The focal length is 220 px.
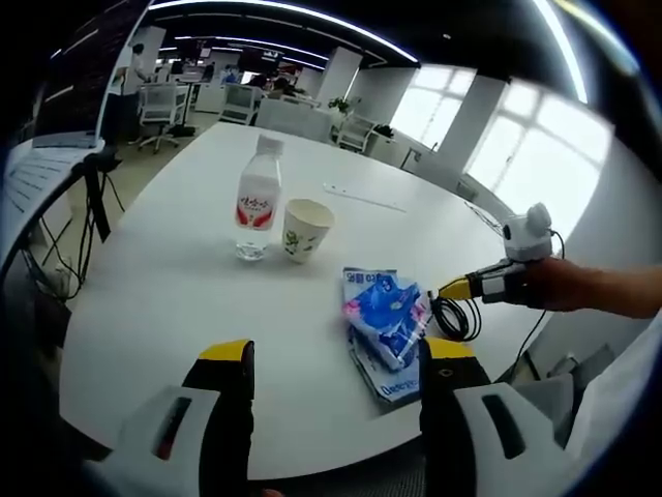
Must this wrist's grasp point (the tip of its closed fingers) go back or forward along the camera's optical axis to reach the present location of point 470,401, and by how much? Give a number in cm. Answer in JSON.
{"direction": "back", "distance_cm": 7.5}

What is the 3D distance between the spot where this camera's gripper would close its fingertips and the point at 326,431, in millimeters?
140

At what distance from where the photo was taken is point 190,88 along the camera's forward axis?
2.13 meters

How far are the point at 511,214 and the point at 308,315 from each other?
2.73 metres

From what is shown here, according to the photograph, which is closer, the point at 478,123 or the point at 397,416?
the point at 397,416

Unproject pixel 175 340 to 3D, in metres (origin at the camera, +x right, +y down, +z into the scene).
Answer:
(-0.174, 0.099, 0.170)

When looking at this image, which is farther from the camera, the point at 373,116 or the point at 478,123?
the point at 373,116

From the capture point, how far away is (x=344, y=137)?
124.55 inches

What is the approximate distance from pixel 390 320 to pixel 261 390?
0.584 ft

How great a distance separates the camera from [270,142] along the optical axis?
0.690ft

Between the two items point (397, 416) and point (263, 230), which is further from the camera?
point (263, 230)

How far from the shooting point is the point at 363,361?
23.2 cm

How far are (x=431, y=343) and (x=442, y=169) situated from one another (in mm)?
2767

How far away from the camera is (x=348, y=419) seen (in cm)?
17.9

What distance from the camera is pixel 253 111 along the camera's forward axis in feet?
7.29

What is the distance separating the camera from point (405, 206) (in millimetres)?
742

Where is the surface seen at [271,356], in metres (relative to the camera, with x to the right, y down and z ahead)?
(-0.072, 0.119, 0.209)

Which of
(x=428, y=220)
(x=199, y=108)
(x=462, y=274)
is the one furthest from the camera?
(x=199, y=108)

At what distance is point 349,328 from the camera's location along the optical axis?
274 mm

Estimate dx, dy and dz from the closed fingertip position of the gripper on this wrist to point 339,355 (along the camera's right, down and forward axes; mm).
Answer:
(5, 80, 117)

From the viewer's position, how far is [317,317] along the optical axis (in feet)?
0.90

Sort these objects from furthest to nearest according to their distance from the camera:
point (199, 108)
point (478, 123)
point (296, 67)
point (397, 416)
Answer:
point (296, 67) → point (199, 108) → point (478, 123) → point (397, 416)

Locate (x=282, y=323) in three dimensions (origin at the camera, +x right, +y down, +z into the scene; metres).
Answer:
(-0.066, 0.092, 0.247)

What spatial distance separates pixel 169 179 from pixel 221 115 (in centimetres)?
263.9

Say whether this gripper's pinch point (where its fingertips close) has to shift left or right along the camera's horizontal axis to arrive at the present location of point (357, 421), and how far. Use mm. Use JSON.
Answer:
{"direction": "right", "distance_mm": 24}

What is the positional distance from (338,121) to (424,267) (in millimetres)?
3391

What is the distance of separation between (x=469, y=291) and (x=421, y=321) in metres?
0.08
